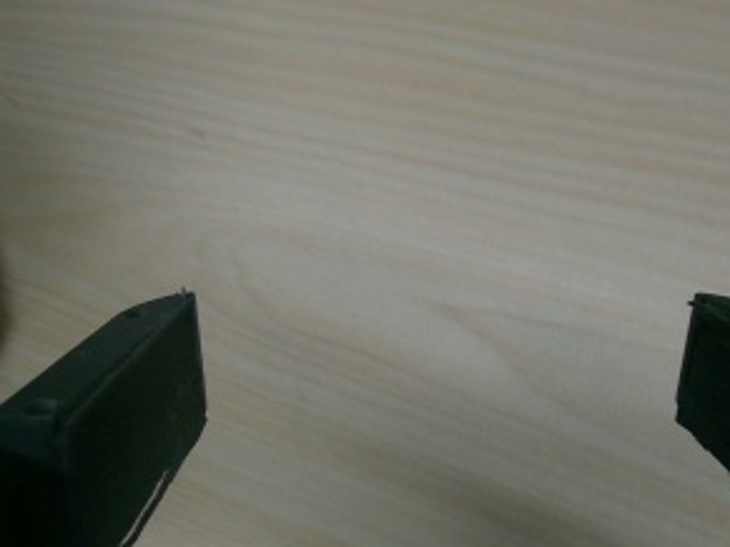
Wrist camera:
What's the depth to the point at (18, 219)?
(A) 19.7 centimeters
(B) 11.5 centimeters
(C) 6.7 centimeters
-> (A) 19.7 centimeters
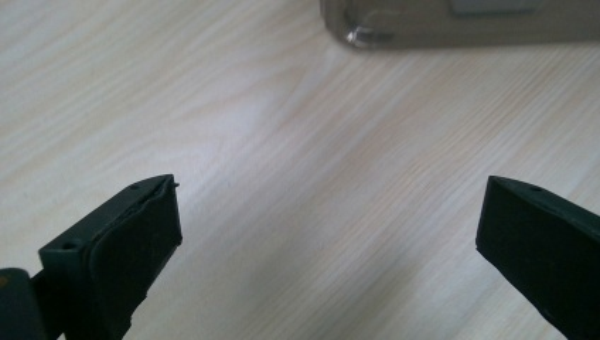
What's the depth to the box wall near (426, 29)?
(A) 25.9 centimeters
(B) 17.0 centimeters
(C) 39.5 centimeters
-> (B) 17.0 centimeters
